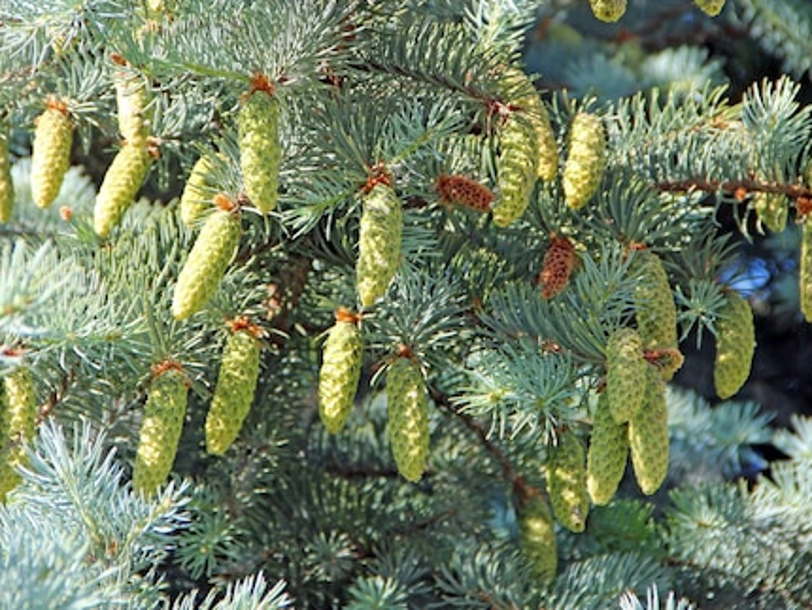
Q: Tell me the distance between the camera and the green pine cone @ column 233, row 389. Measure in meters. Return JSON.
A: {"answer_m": 1.19}
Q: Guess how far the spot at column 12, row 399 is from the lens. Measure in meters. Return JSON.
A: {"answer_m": 1.18}
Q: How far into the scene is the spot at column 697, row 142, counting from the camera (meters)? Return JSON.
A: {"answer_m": 1.31}
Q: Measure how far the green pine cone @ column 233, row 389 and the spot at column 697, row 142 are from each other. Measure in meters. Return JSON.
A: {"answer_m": 0.36}
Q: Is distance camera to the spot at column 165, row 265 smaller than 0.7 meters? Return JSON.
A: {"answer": false}
